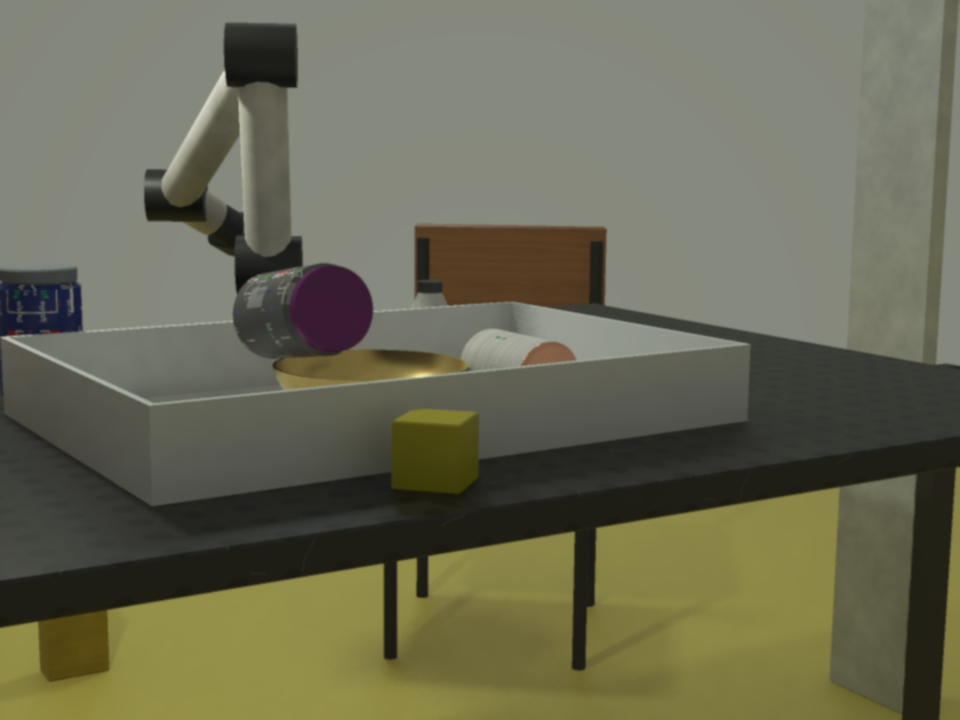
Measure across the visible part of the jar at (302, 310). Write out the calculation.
Real size ≈ 8.2 cm
Opposite edges: (299, 267), (306, 356)
Size in pixels = sqrt((306 - 299)^2 + (356 - 267)^2) = 89 px
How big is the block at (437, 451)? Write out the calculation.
Real size ≈ 7.0 cm
Opposite edges: (392, 451), (478, 451)
Size in pixels = 478 - 392 = 86 px
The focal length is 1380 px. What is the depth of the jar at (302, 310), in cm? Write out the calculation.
Depth = focal length * real size / size in pixels = 1380 * 8.2 / 89 = 127.1 cm
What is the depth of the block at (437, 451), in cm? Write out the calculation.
Depth = focal length * real size / size in pixels = 1380 * 7.0 / 86 = 112.3 cm
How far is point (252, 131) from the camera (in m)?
1.62
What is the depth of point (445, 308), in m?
1.59
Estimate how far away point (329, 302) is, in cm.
124.2
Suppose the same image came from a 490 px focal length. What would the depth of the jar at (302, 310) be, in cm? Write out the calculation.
Depth = focal length * real size / size in pixels = 490 * 8.2 / 89 = 45.1 cm
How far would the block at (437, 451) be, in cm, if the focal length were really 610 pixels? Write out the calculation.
Depth = focal length * real size / size in pixels = 610 * 7.0 / 86 = 49.7 cm
